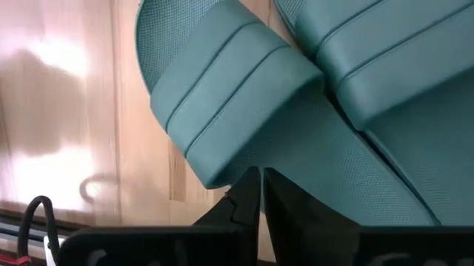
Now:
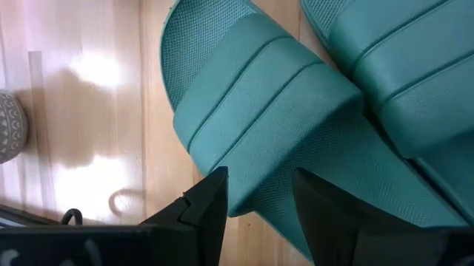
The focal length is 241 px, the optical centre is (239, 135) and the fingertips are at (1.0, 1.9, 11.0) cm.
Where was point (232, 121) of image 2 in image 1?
[208, 100]
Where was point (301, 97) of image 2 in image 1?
[270, 77]
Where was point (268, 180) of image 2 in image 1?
[240, 154]
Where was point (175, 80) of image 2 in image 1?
[151, 62]
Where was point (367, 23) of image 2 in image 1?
[328, 13]
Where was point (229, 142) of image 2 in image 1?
[205, 120]
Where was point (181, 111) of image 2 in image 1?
[158, 92]
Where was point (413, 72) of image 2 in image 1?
[364, 54]
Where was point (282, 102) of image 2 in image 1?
[254, 81]
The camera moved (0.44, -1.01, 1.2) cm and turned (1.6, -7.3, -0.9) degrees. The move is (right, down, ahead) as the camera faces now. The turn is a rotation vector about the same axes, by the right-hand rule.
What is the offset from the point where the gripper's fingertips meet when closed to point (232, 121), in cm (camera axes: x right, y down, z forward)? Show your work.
In image 1: (208, 100)
Lens distortion: small
Corrected for the turn = (208, 100) rotated by (-1.6, 7.3, 0.9) degrees = (239, 107)
Shift in y = 107 - 121 = -14 px
Pixels from centre = 107 - 135 = -28 px
Depth = (focal length × move down - pixels from centre × move ahead) / shift = (241 × (-1.01) - (-28) × 1.2) / (-14) = (-243.41 - (-33.6)) / (-14) = -209.81 / (-14) = 15.0 cm
Right of the camera = (x - centre x) × depth / focal length = (232 - 239) × 15.0 / 241 = -0.4 cm
Down from the camera = (y - centre y) × depth / focal length = (121 - 135) × 15.0 / 241 = -0.9 cm
Offset = (right, down, depth) - fingertips = (-0.4, -0.9, 15.0) - (1.0, 1.9, 11.0) = (-1.4, -2.8, 4.0) cm
Between the fingers? no
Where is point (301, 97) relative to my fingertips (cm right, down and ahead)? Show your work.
In image 1: (270, 77)
Lens distortion: small
Corrected for the turn = (270, 77) rotated by (-1.6, 7.3, 0.9) degrees = (302, 83)
Shift in y = 83 - 97 = -14 px
Pixels from centre = 83 - 135 = -52 px
Depth = (focal length × move down - pixels from centre × move ahead) / shift = (241 × (-1.01) - (-52) × 1.2) / (-14) = (-243.41 - (-62.4)) / (-14) = -181.01 / (-14) = 12.9 cm
Right of the camera = (x - centre x) × depth / focal length = (301 - 239) × 12.9 / 241 = 3.3 cm
Down from the camera = (y - centre y) × depth / focal length = (97 - 135) × 12.9 / 241 = -2.0 cm
Offset = (right, down, depth) - fingertips = (3.3, -2.0, 12.9) - (1.0, 1.9, 11.0) = (2.3, -3.9, 1.9) cm
Between the fingers? no
